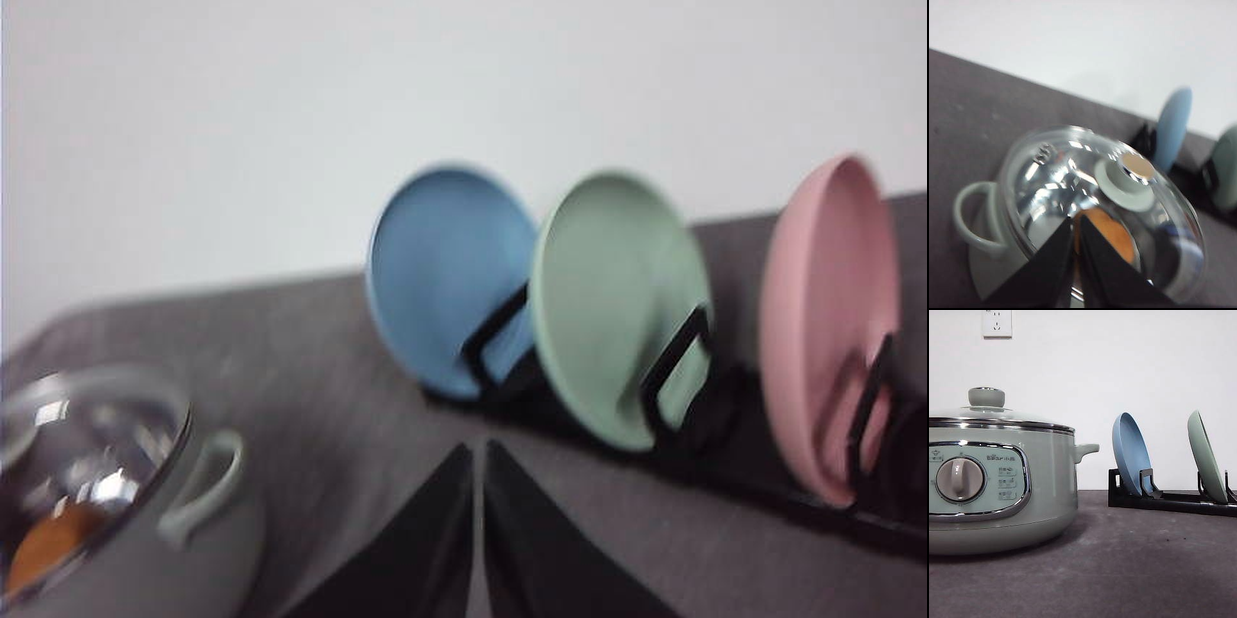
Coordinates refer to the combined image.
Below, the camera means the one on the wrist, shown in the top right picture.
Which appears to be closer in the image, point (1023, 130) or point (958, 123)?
point (958, 123)

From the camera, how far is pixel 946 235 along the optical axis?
365 mm

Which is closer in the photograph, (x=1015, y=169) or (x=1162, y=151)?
(x=1015, y=169)

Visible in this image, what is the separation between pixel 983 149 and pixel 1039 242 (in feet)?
0.705

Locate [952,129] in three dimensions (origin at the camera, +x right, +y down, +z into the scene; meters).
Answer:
(-0.226, -0.042, 0.508)

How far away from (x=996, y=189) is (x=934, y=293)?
14.1 cm

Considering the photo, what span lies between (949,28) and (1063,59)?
26.6 cm

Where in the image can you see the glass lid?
[1060, 186]

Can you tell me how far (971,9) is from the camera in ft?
2.067

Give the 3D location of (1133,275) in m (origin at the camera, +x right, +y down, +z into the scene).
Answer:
(0.014, 0.033, 0.080)

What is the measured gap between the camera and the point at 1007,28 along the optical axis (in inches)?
26.37

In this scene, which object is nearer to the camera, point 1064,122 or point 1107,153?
point 1107,153

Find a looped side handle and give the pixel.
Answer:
[973,219]

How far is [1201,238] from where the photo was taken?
34.5cm

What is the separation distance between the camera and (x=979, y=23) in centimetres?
65.3

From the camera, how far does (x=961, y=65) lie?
68.0 centimetres

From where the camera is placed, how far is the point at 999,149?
0.521 metres

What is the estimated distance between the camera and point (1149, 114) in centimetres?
91.4

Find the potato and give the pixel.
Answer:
[1105,233]

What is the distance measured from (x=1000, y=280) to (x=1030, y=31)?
0.580 meters
